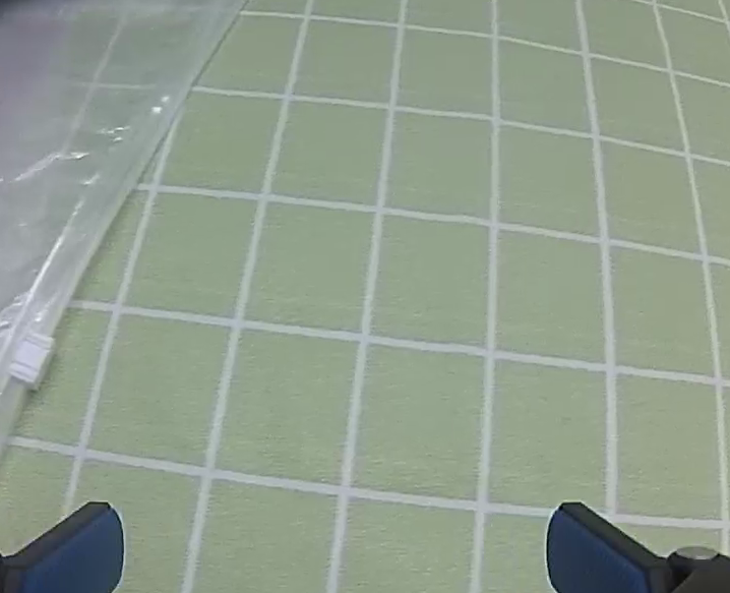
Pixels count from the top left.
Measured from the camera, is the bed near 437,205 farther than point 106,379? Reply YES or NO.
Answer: YES
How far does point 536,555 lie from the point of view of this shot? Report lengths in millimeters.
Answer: 197 mm
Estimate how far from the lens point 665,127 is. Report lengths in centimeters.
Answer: 28 cm
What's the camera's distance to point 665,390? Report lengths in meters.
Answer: 0.22 m
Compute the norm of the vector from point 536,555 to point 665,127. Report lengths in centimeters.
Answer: 17 cm
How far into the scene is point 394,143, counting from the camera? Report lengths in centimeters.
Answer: 26 cm
